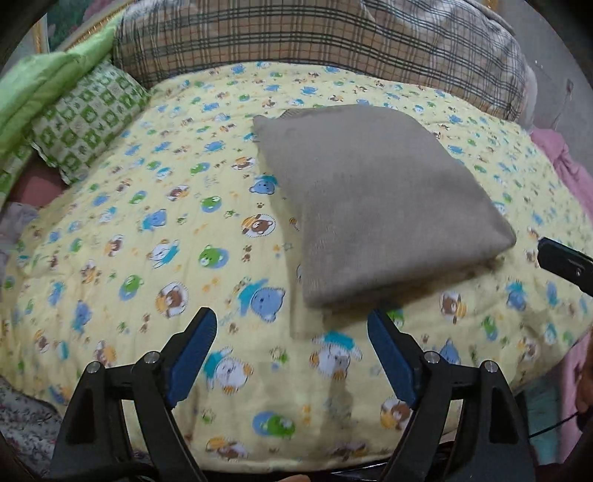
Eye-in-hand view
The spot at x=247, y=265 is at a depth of nineteen centimetres.
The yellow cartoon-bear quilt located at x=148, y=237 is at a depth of twenty-two centimetres.
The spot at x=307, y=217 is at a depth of seventeen centimetres.
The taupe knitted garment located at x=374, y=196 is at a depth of sixteen centimetres.
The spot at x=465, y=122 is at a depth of thirty-seven centimetres.
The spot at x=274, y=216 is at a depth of twenty-three centimetres.
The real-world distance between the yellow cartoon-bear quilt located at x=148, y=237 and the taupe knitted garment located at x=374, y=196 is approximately twenty-three centimetres.
